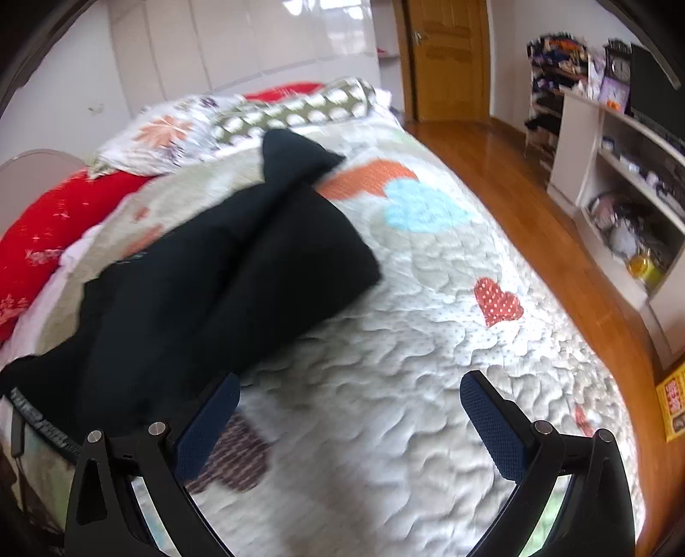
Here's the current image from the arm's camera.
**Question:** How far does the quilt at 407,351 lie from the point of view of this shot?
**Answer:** Its depth is about 0.154 m.

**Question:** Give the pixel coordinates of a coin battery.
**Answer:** I can't spot any coin battery.

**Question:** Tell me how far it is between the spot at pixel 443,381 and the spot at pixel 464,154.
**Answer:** 1.987 m or so.

